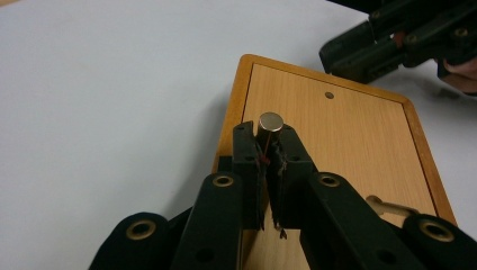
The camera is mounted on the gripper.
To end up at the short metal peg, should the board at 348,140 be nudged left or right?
left
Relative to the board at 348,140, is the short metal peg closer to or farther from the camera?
closer
